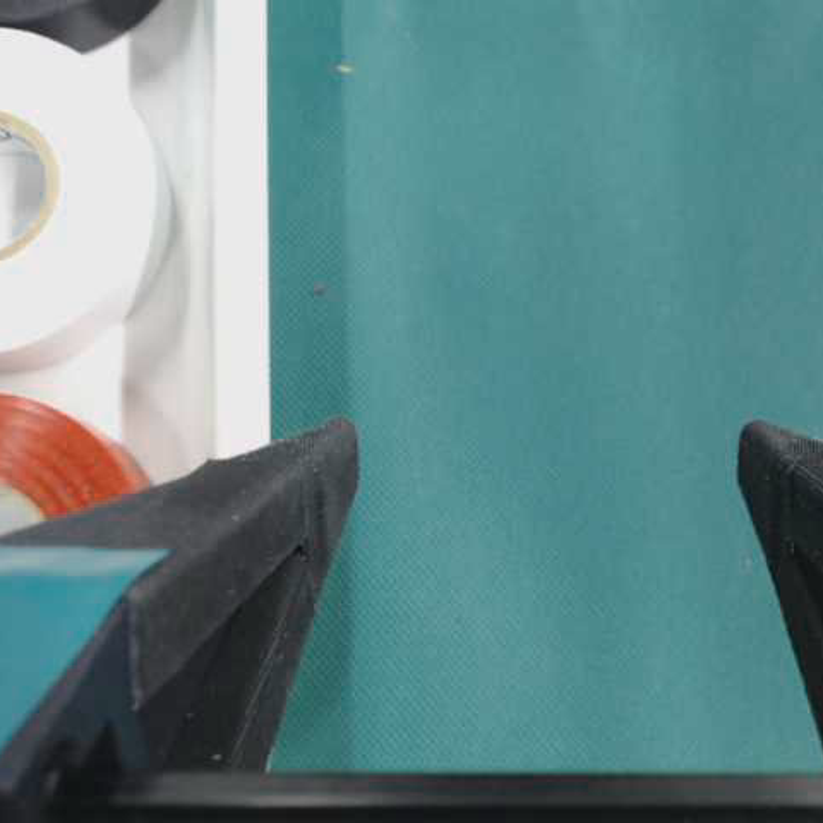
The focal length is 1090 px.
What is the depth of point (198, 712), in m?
0.13
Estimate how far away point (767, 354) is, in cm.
25.9
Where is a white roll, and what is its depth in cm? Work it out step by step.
Location: (71, 273)
Opposite edges: (77, 54), (77, 352)
Span in the image = 352 − 54 = 298 px
Real span ≈ 6.7 cm
Depth = focal length × real span ÷ span in the image = 1090 × 6.7 ÷ 298 = 24.5 cm
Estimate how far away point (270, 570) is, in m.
0.14
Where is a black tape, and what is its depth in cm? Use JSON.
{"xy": [84, 26], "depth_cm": 25.6}
